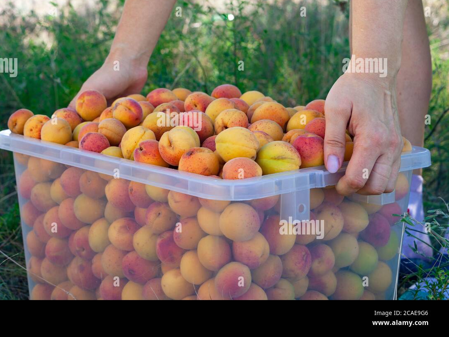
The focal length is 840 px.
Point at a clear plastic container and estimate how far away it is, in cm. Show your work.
Pixel: (200, 230)
Opposite edges: (22, 217), (401, 243)
Span in pixels = √((401 − 22)² + (243 − 217)²) = 380 px
Physical span ≈ 44.2 cm
Distance from the camera = focal length × physical span / span in pixels = 840 × 44.2 / 380 = 97.7 cm
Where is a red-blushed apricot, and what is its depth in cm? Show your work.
Pixel: (199, 162)
Opposite edges: (179, 159), (218, 164)
Span in pixels = √((218 − 179)² + (164 − 159)²) = 39 px
Physical span ≈ 4.5 cm
Distance from the camera = focal length × physical span / span in pixels = 840 × 4.5 / 39 = 96.9 cm
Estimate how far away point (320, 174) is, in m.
0.939
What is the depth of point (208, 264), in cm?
91.4
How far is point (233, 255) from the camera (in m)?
0.915
